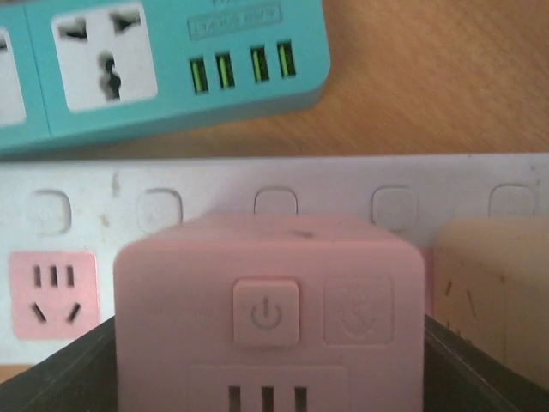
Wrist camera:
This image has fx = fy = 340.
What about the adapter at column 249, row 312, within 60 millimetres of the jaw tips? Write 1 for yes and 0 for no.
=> 1
